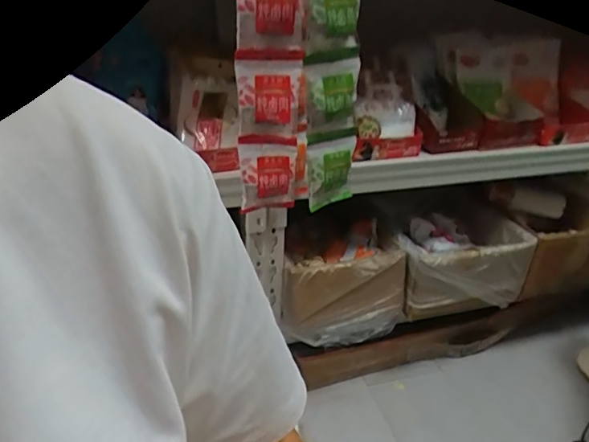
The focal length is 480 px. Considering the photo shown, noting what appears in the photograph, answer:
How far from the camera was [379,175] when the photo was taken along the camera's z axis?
102.1cm

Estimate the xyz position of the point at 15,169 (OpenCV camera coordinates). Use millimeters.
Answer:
(-93, -17, 159)

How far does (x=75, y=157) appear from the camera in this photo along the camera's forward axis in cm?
17.3

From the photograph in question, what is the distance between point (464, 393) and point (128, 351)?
113.6 centimetres

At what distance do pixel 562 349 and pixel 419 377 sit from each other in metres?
0.432

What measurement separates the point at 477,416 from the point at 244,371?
1035mm

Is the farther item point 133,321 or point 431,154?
point 431,154

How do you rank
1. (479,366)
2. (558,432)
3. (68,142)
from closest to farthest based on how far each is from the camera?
(68,142)
(558,432)
(479,366)

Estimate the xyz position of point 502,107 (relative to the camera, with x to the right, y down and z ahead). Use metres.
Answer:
(0.475, -0.260, 1.086)

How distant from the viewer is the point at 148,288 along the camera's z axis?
0.182 metres

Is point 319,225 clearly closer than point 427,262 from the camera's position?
No

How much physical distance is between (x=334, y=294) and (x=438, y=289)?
0.239m

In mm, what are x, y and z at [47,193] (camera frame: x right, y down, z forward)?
(-86, -10, 166)

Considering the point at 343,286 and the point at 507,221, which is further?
the point at 507,221

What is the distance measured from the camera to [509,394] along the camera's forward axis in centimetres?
113.9

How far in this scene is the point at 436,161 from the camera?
39.02 inches

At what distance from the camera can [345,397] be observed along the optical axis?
1.110 m

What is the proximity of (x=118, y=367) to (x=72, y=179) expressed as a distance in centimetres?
7.2

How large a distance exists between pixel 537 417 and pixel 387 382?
0.342 metres

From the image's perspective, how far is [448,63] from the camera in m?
1.026

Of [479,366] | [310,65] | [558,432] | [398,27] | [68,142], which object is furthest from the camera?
[479,366]

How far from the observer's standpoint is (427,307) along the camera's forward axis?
107.3 cm

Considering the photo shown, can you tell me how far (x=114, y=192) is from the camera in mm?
179
